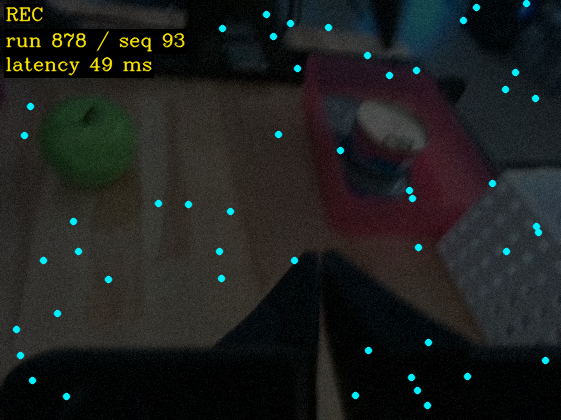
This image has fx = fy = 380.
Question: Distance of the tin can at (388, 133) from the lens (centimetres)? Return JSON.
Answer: {"answer_cm": 40.3}

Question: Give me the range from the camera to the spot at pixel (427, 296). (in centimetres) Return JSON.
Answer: {"answer_cm": 37.5}

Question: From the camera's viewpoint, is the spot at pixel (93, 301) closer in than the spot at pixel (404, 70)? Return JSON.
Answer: {"answer": true}

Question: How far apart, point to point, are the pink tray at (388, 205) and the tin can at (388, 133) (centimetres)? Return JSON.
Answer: {"answer_cm": 9.1}

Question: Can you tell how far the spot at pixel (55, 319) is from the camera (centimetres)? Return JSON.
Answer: {"answer_cm": 28.9}

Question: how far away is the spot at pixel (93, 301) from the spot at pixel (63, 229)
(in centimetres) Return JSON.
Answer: {"answer_cm": 7.7}

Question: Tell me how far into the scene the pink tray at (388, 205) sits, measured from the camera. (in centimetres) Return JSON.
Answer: {"answer_cm": 35.6}

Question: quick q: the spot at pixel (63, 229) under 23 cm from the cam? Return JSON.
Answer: {"answer": false}

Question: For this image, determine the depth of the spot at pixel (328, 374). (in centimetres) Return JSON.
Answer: {"answer_cm": 30.7}

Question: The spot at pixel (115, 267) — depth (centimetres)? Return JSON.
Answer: {"answer_cm": 32.5}

